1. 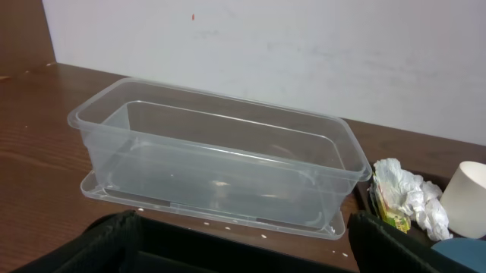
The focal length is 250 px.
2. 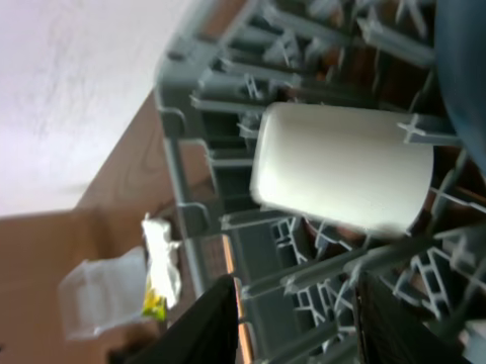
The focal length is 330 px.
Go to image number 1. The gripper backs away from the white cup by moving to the left.
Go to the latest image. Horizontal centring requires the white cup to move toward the left.
